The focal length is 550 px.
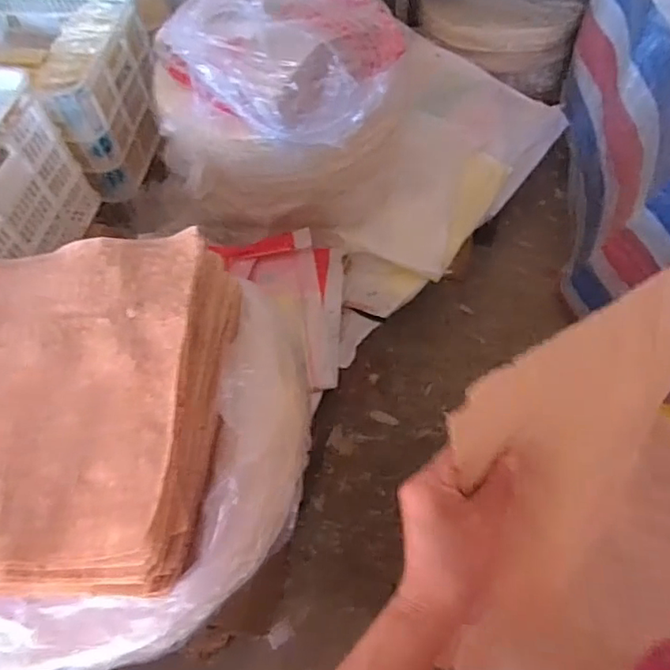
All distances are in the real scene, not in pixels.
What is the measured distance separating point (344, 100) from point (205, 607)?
0.922 meters

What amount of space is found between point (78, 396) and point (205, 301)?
18.1 cm

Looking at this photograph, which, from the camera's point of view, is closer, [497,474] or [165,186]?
[497,474]

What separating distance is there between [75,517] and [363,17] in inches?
43.71

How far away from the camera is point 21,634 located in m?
0.600

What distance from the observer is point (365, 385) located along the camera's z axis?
1.568m

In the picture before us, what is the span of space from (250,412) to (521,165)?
144.4 centimetres

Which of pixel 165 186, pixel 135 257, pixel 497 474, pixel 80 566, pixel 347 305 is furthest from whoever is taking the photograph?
pixel 165 186

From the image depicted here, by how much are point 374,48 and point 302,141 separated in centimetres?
24.7

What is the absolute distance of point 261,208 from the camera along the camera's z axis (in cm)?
135.5

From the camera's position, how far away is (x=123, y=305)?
680mm

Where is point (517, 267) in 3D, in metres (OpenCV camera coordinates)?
(0.586, -0.217, 1.746)

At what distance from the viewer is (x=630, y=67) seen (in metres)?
1.530

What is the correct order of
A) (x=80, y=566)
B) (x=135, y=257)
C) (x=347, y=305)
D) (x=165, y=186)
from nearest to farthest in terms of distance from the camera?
(x=80, y=566) → (x=135, y=257) → (x=347, y=305) → (x=165, y=186)

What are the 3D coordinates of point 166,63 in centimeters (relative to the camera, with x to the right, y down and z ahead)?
(-38.5, -62.3, 126.8)

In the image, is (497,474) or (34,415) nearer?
(497,474)

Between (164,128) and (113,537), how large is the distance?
93.6 centimetres

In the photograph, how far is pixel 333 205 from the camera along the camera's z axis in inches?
54.74

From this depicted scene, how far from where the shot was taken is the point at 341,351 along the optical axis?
4.369 ft

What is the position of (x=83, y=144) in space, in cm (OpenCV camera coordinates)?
(-57.4, -43.6, 127.4)

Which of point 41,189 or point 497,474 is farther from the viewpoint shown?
point 41,189

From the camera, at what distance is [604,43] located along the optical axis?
5.490 feet

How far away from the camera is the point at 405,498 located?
1.180 ft
